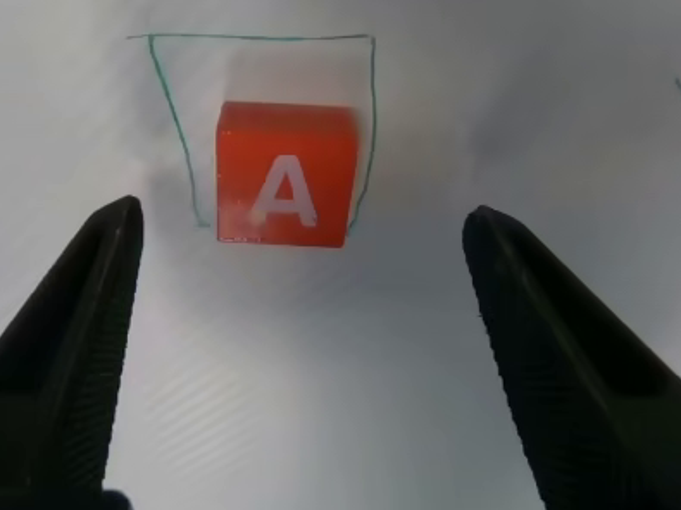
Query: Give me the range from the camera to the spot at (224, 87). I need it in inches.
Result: 4.8 inches
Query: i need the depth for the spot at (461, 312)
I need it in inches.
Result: 6.5 inches
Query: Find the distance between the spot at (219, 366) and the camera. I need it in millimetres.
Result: 170 millimetres
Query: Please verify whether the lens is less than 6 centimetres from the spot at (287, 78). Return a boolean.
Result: False
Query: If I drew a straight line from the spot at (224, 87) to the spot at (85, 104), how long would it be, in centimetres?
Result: 3.3 centimetres
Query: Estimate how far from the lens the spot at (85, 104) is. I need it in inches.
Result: 4.8 inches
